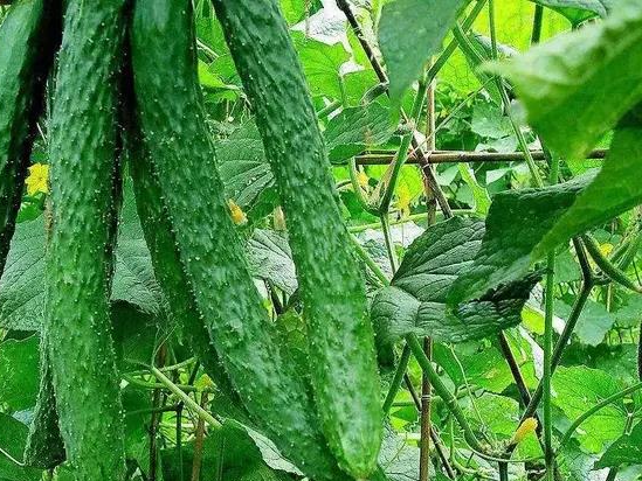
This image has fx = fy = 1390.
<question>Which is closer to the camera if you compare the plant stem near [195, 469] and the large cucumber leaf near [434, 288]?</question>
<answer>the large cucumber leaf</answer>
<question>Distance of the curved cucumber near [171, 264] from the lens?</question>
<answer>865 millimetres</answer>
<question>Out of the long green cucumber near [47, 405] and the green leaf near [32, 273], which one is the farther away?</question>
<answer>the green leaf</answer>
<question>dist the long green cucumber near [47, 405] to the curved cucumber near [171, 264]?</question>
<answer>132 millimetres</answer>
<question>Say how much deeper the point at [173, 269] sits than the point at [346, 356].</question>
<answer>114 millimetres</answer>
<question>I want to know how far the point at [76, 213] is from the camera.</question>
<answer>825 millimetres</answer>
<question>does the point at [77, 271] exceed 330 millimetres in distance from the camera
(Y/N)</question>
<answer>Y</answer>
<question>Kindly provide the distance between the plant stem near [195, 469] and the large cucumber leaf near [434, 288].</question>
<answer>337 millimetres</answer>
